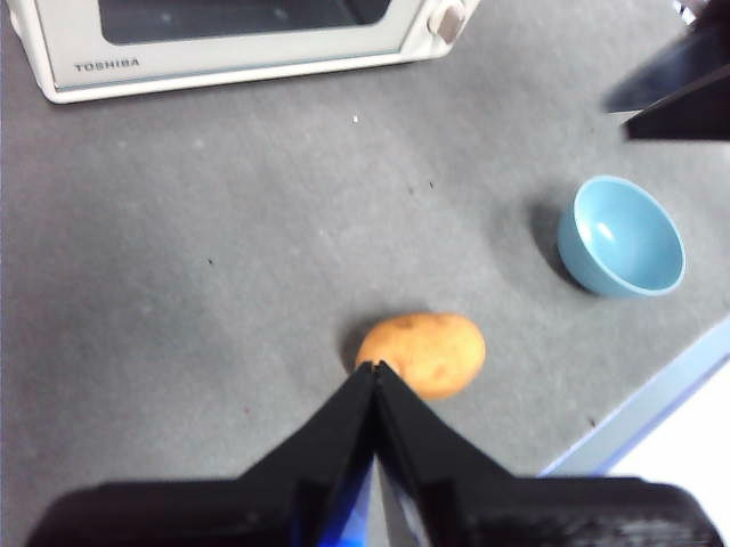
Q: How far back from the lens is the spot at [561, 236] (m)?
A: 0.474
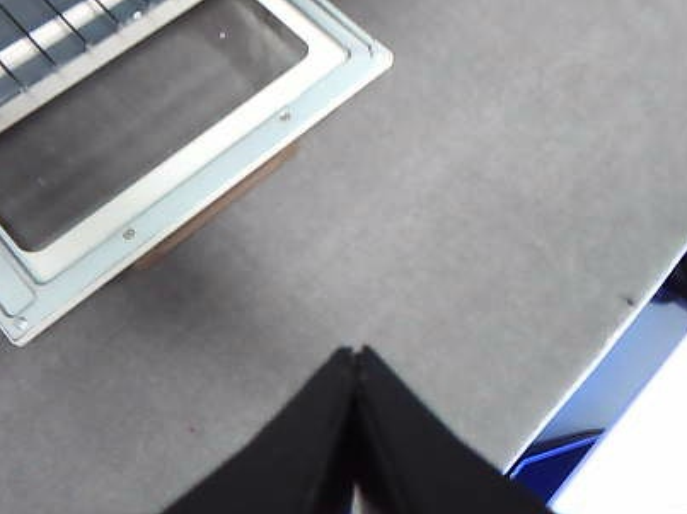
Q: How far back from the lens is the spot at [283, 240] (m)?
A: 0.504
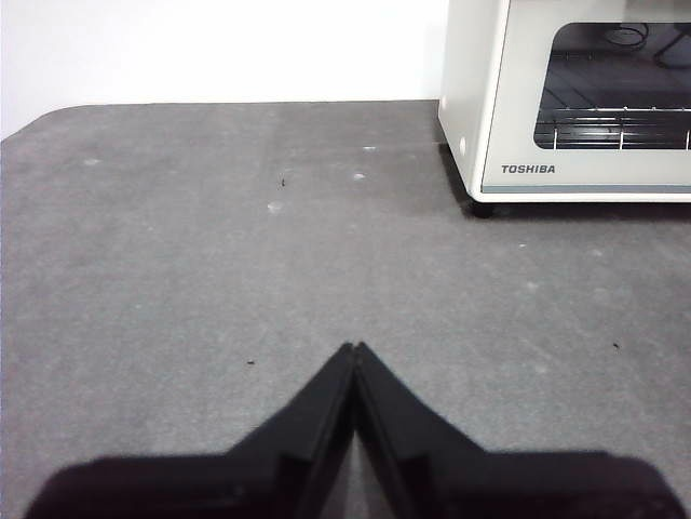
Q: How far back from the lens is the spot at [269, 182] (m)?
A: 0.483
